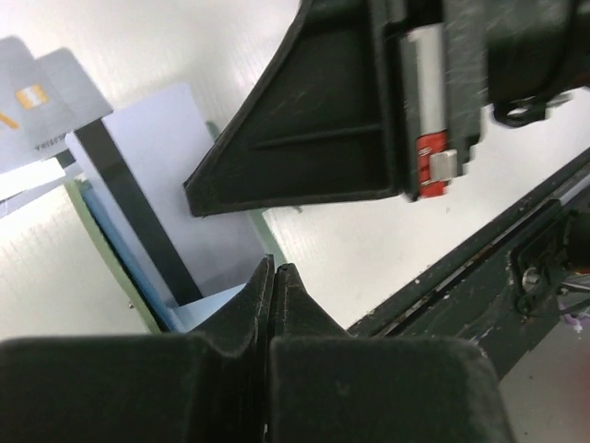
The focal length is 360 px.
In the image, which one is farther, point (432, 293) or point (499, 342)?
point (499, 342)

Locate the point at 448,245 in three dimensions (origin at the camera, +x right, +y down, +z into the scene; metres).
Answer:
(0.133, 0.017, 0.315)

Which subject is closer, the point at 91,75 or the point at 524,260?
the point at 91,75

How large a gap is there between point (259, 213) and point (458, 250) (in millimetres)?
197

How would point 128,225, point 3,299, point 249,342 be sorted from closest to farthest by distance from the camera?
point 249,342 < point 128,225 < point 3,299

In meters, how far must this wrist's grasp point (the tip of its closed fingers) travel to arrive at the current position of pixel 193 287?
0.04

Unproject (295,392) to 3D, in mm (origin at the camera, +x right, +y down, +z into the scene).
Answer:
(0, 14, 31)

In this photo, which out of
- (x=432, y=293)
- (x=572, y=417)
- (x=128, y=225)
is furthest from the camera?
(x=572, y=417)

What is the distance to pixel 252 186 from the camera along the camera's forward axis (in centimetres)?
13.6

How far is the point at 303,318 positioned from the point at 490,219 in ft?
1.04

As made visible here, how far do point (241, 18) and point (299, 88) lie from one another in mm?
127

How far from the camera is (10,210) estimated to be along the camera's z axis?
0.550 feet

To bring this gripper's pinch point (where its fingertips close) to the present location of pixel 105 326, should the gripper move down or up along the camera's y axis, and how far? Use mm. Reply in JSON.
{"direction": "down", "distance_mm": 34}

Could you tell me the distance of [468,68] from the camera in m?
0.10

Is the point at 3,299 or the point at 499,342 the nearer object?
the point at 3,299

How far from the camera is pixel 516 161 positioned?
35.9cm

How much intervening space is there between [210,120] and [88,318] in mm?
126

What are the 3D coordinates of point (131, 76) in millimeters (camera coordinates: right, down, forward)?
(-88, -79, 189)

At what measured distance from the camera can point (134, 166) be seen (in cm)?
13.9

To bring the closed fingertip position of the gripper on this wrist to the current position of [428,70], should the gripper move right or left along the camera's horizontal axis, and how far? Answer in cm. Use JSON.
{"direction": "right", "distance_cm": 4.3}

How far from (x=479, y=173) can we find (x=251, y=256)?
0.871 ft

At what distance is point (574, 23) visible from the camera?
0.335 feet

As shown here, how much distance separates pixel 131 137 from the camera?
13.5cm

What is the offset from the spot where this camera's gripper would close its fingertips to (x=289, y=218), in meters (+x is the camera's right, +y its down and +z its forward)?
(0.001, -0.024, 0.090)

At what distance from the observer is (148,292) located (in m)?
0.16

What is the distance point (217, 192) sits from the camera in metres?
0.14
